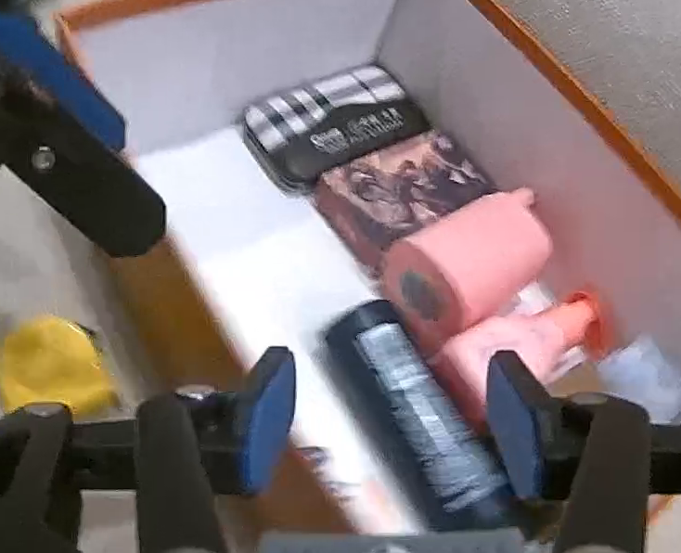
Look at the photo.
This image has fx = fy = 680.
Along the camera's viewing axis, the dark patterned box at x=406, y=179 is 36.9 cm out.
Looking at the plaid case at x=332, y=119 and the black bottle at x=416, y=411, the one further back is the plaid case.
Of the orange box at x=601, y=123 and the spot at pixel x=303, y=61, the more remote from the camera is the spot at pixel x=303, y=61.
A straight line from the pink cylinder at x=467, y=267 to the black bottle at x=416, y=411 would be 7.1 cm long.
